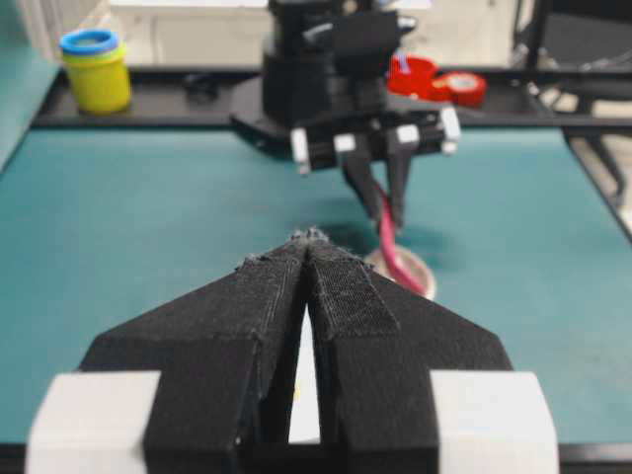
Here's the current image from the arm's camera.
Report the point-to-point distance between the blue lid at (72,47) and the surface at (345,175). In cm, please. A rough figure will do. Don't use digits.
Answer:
Forty-one centimetres.
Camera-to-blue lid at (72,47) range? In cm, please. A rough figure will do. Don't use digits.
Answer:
Seventy-three centimetres.
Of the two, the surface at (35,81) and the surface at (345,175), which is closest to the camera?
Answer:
The surface at (345,175).
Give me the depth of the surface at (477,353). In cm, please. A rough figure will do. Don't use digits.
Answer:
Six centimetres.
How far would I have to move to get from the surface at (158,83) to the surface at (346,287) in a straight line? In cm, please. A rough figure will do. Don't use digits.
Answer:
Eighty-three centimetres.
